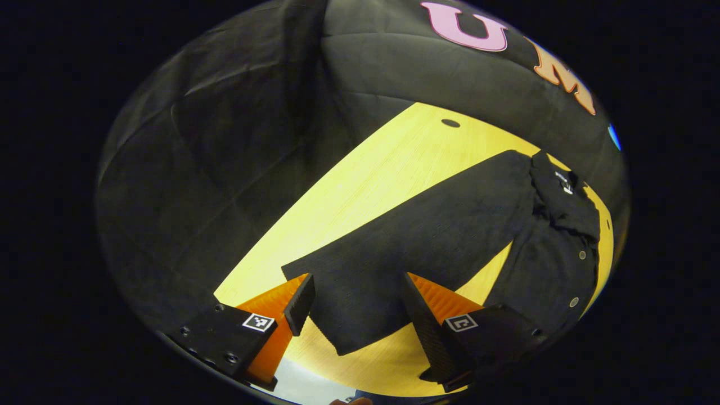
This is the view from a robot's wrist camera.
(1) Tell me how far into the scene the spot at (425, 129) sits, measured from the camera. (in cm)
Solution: About 34.4cm.
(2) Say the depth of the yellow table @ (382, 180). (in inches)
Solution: About 9.8in.
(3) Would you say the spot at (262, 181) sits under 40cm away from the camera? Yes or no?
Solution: No.
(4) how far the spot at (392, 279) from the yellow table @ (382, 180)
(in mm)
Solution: About 153mm.
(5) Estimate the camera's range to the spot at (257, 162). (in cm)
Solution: About 49.7cm.
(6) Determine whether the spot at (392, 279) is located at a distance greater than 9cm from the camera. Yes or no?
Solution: Yes.
